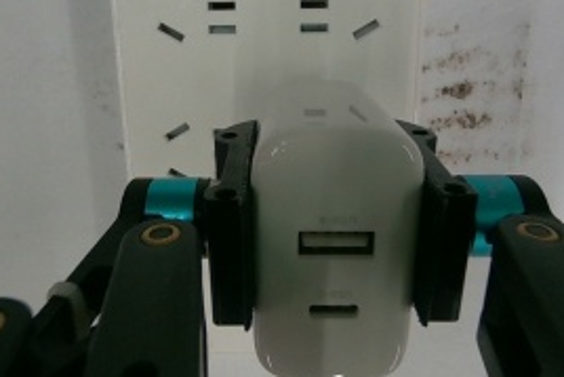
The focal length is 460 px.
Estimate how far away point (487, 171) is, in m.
0.164
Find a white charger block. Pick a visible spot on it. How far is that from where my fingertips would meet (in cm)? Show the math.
Where the fingertips would meet: at (309, 158), depth ≈ 11.2 cm
White charger block: at (337, 165), depth ≈ 7.7 cm
Forward = object depth − fingertip depth = 7.7 − 11.2 = -3.5 cm
Right of the fingertips ≈ 0.2 cm
Down from the fingertips ≈ -0.1 cm
Straight-line distance = √(forward² + right² + down²) = √((-3.5)² + 0.2² + (-0.1)²) = 3.5 cm
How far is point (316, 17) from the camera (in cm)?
12.5
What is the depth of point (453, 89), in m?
0.158
